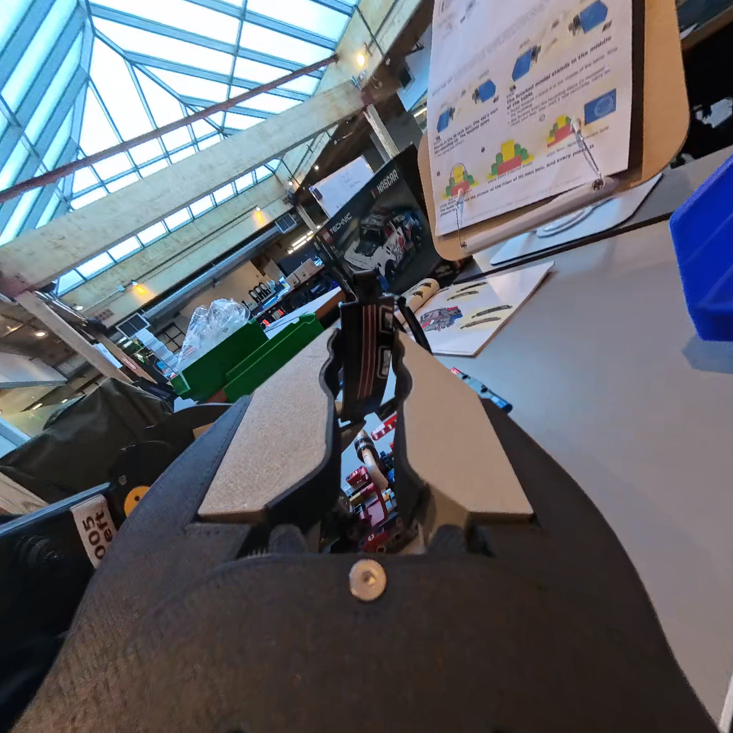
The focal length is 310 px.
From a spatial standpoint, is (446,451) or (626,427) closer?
(446,451)

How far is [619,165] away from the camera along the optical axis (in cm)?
35.8

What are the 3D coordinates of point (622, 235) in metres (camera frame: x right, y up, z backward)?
(0.330, 0.170, -0.400)

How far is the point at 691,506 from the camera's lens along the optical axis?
15.7 cm

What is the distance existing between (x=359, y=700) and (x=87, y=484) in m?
1.477

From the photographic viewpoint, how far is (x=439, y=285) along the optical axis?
0.735 meters

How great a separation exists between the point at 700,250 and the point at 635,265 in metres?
0.189

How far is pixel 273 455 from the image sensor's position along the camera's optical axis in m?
0.076

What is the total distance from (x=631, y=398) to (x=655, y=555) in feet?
0.357

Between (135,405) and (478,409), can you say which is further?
(135,405)

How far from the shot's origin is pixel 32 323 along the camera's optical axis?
4938mm

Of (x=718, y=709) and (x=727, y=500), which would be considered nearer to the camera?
(x=718, y=709)

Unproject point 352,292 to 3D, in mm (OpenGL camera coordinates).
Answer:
(-44, 242, -1005)

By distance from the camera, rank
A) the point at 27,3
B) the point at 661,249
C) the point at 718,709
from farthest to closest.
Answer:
the point at 27,3, the point at 661,249, the point at 718,709

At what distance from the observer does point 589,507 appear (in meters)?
0.065

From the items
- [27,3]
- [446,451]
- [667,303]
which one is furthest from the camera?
[27,3]

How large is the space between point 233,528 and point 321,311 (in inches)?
42.03

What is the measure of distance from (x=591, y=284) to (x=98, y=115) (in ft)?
24.072

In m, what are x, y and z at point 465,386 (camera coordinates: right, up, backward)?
(0.032, -0.006, -0.100)

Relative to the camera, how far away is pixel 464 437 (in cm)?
8.1

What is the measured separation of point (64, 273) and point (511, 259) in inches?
220.30

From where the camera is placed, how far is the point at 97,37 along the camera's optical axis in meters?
4.283

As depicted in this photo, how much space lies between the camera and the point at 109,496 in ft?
0.617
